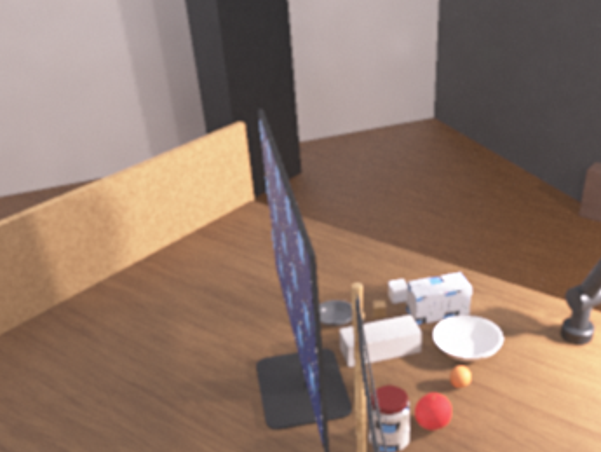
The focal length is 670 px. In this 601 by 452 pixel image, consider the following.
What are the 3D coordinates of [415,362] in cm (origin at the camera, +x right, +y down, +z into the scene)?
(24.6, 29.2, 138.6)

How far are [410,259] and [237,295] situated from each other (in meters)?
0.464

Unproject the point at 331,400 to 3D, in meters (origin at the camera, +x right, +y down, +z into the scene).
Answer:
(0.062, 0.346, 1.286)

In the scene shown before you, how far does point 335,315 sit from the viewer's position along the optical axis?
5.108ft

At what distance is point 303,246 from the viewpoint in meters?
0.911

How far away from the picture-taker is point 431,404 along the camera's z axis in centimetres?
117.9

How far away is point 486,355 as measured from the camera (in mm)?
1331

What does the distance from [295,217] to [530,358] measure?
2.289 ft

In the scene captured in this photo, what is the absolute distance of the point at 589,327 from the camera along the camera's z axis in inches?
54.76

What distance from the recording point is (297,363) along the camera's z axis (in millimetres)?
1397

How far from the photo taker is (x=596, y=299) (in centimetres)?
134.9

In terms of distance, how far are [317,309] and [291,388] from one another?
480 millimetres

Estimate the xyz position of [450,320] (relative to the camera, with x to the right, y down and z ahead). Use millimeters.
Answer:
(335, 212, 1451)

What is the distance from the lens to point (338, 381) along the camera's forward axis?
1.336 meters

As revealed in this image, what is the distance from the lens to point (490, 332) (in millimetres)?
1420
